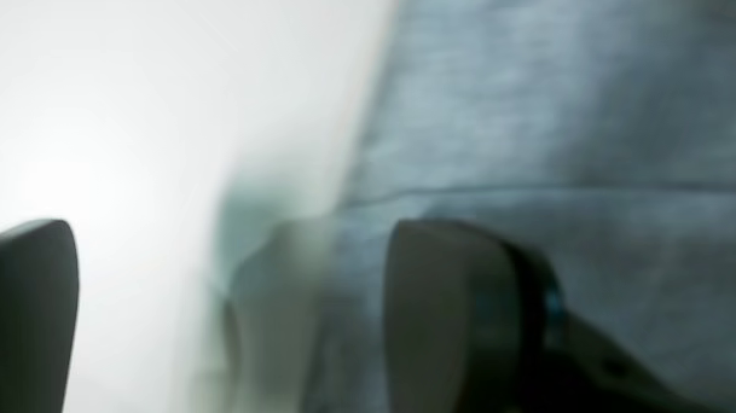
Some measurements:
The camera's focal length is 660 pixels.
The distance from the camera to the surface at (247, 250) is 7 in.
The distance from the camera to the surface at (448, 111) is 7 in.
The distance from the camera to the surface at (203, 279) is 7 in.
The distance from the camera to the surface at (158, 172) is 7 in.
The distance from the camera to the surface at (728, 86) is 7 in.
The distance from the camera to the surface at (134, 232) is 7 in.
